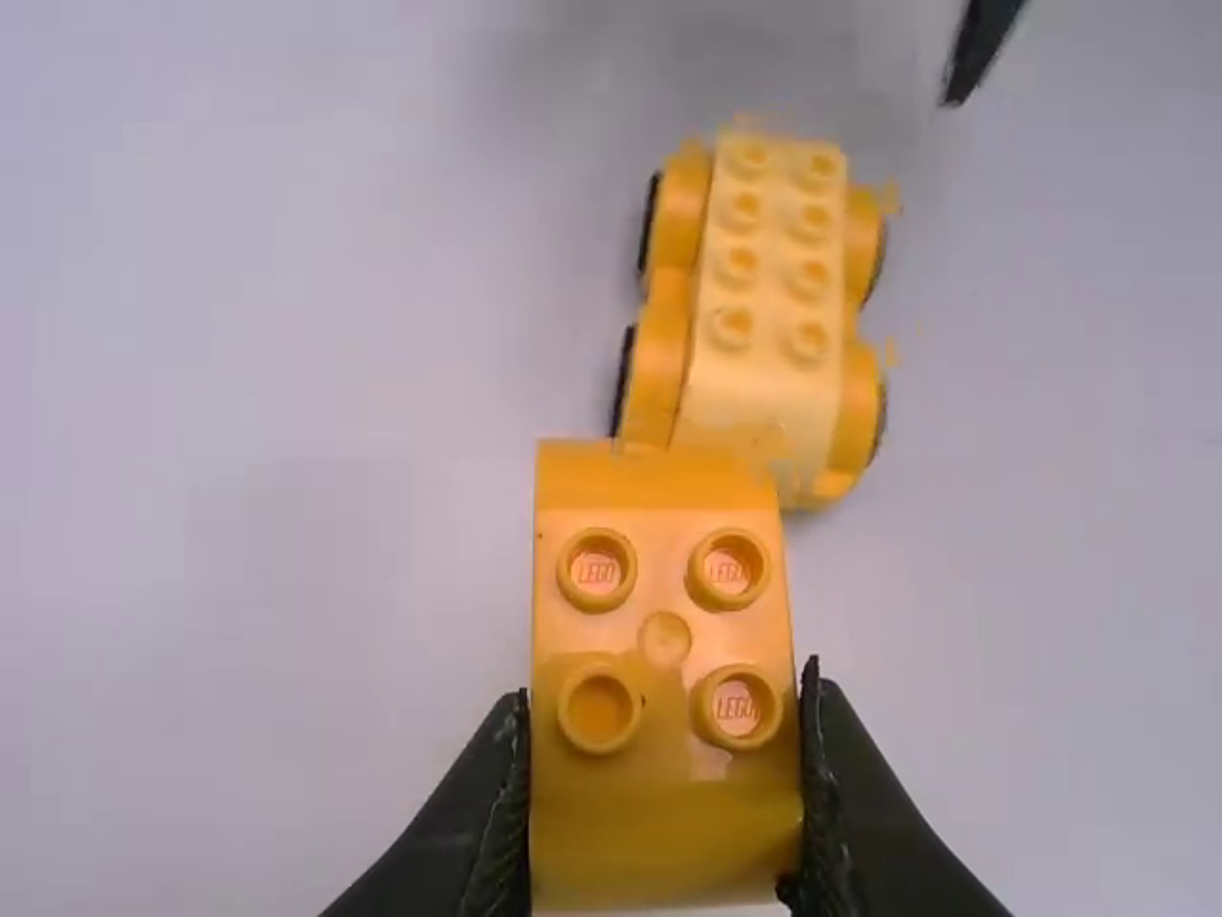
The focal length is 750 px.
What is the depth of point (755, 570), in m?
0.095
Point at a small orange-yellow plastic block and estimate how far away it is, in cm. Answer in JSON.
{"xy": [663, 698], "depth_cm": 8.9}
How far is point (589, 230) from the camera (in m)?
0.212
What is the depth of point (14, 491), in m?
0.169
